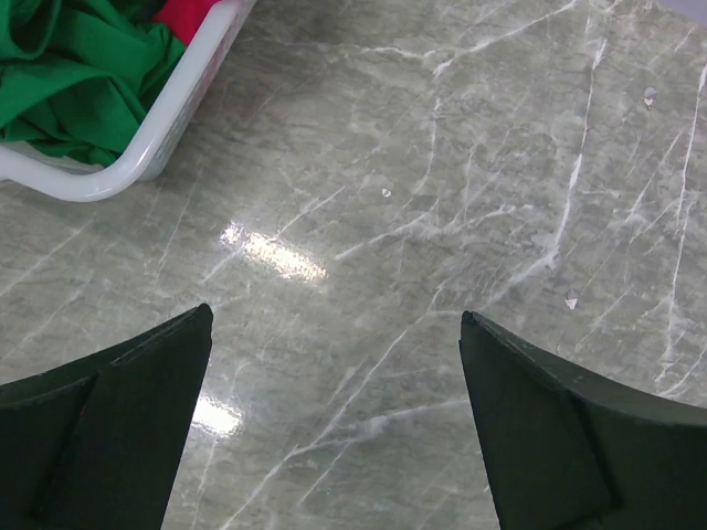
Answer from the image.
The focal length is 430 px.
**If the image is split into two equal columns numbered 0 and 1 from the right, which holds the cloth at (82, 83), column 1 or column 0?**
column 1

**If the white basket at (64, 179) were slid straight up to the top edge of the photo, would it still be in the left half?**
yes

**To spot the white basket at (64, 179) near the beginning of an edge-to-edge sweep of the photo, should the sweep begin at the right or left edge?**
left

